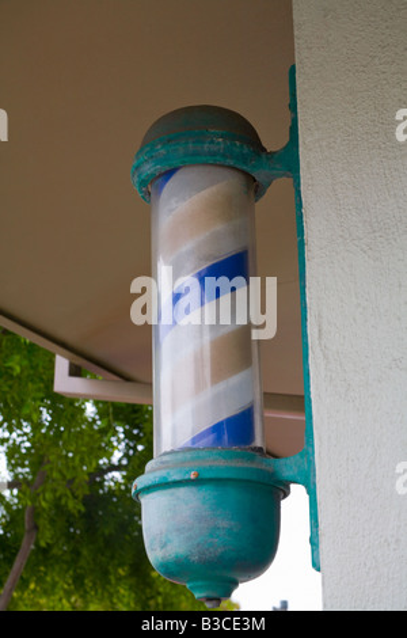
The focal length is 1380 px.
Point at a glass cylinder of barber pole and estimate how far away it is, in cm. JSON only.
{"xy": [205, 311], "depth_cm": 195.6}
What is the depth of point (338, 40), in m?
1.853
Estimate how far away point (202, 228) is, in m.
1.984
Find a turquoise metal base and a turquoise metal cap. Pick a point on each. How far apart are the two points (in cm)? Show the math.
Turquoise metal base: at (210, 517), depth ~ 185.2 cm
Turquoise metal cap: at (205, 147), depth ~ 200.2 cm
Offset across the image ~ 51.4 cm
Depth offset = 200.2 - 185.2 = 15.0 cm
Distance = sqrt(offset across the image**2 + depth offset**2) = sqrt(51.4**2 + 15.0**2) = 53.5 cm
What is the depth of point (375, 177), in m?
1.784
